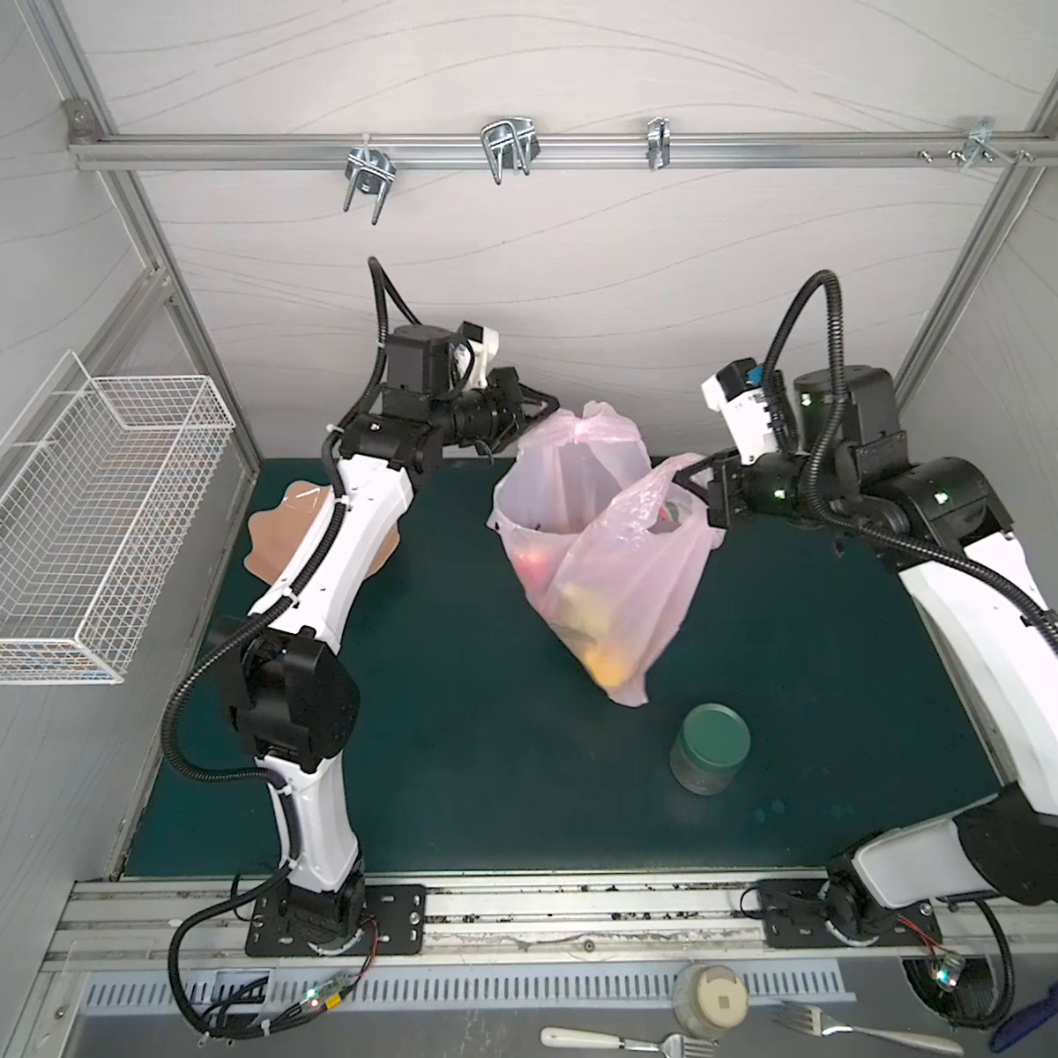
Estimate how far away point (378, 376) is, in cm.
64.7
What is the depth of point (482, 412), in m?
0.706
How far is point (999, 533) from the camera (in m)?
0.444
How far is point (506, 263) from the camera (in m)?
0.955
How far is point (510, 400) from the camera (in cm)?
70.7
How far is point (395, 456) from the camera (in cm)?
59.4
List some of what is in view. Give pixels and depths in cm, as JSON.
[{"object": "metal crossbar rail", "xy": [946, 147], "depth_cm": 81.7}]
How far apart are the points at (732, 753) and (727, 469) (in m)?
0.388
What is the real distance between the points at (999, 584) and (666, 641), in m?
0.455
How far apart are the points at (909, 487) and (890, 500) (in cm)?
1.6
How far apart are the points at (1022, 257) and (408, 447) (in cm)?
90.6
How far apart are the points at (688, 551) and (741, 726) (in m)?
0.261
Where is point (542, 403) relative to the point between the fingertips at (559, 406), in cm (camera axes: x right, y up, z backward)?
-2.1, 0.1, 1.0
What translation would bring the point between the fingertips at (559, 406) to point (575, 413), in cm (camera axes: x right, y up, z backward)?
1.8, -1.3, 3.0
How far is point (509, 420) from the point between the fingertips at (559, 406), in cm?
10.9
